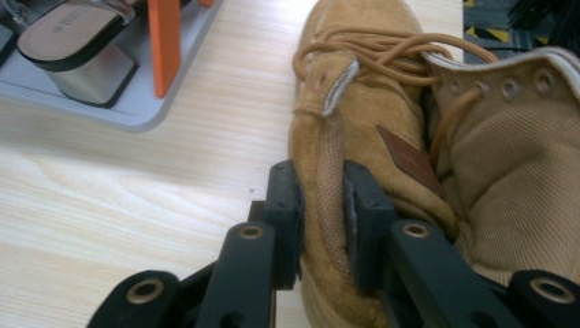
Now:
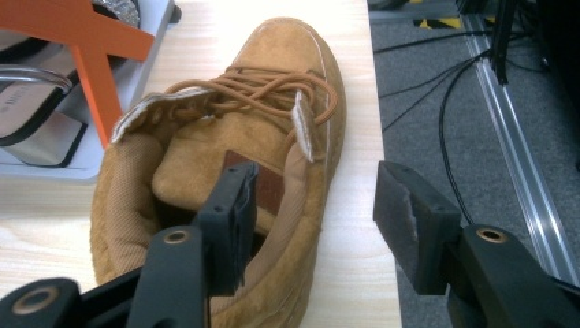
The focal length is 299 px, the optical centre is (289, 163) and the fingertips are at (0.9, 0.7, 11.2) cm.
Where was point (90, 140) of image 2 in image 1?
[140, 83]
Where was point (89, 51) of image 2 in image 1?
out of view
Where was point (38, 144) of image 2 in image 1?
[88, 76]
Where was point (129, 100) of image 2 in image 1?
[189, 47]
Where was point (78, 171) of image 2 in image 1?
[123, 115]
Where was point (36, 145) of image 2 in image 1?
[85, 77]
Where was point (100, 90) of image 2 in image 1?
[166, 29]
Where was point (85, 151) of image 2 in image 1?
[133, 94]
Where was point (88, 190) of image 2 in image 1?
[130, 139]
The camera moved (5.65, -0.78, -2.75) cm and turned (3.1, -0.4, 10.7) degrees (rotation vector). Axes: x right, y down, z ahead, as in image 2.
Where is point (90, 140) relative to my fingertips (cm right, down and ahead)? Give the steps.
Same point in image 1: (140, 83)
Lens distortion: small
Corrected for the turn = (140, 83) rotated by (-3.1, 0.4, -10.7) degrees = (134, 129)
Parallax in x = 134 − 90 = 44 px
Pixels from centre = 134 − 289 = -155 px
Depth = (focal length × move right − pixels from centre × move ahead) / parallax = (299 × 5.65 − (-155) × (-2.75)) / 44 = (1689.35 − 426.25) / 44 = 1263.1 / 44 = 28.7 cm
Right of the camera ≈ -19.3 cm
Down from the camera ≈ -2.3 cm
Offset = (right, down, depth) − fingertips = (-19.3, -2.3, 28.7) − (0.9, 0.7, 11.2) = (-20.2, -3.0, 17.5) cm
Between the fingers? no
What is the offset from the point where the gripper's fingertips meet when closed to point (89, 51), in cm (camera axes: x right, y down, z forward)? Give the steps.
Same point in image 1: out of view, so can't triangulate
Depth ≈ 24.2 cm
Right of the camera ≈ -16.4 cm
Down from the camera ≈ -9.2 cm
Offset = (right, down, depth) − fingertips = (-16.4, -9.2, 24.2) − (0.9, 0.7, 11.2) = (-17.3, -9.9, 13.0) cm
Between the fingers? no
